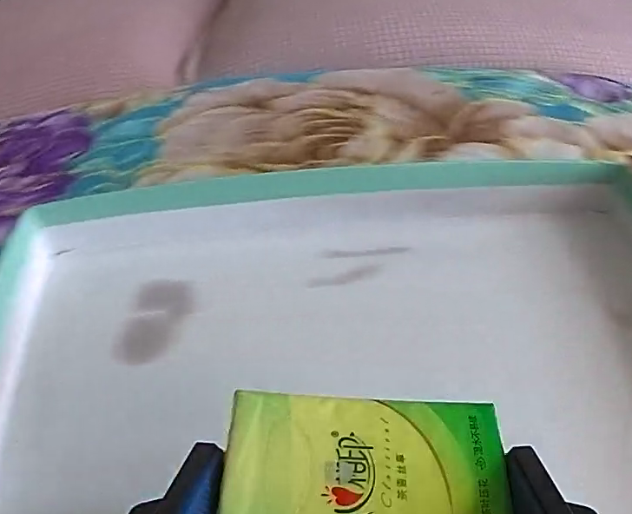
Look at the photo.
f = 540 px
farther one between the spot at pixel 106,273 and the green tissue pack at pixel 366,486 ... the spot at pixel 106,273
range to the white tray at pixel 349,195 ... 23.6 centimetres
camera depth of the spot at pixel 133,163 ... 30.0 centimetres
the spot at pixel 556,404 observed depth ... 17.4 centimetres
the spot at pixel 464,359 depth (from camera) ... 19.2 centimetres
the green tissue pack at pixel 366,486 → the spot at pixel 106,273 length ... 17.9 centimetres
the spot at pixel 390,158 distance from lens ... 28.6 centimetres
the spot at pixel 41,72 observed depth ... 44.3 centimetres
